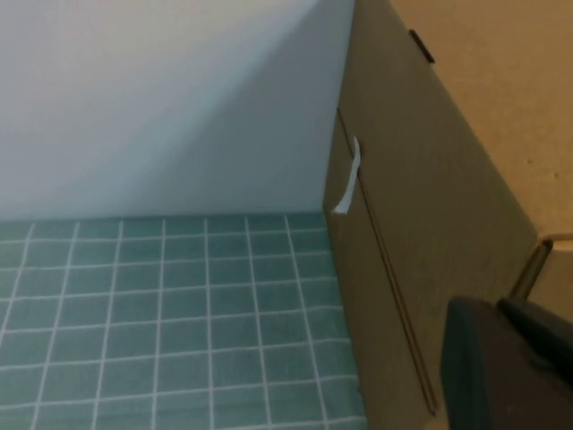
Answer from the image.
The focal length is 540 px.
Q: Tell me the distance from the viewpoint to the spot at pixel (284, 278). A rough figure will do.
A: 61 centimeters
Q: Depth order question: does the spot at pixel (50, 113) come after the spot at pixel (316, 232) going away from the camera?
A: No
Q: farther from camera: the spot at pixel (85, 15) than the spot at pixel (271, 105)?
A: No
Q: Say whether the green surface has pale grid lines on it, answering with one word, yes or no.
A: Yes
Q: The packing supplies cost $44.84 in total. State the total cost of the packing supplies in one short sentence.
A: The packing supplies cost $44.84 in total.
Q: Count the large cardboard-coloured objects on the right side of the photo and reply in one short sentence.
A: There is one large cardboard-coloured object.
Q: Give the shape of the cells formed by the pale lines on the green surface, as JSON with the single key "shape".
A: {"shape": "rectangular"}
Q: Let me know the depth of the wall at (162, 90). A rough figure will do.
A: 56 centimeters
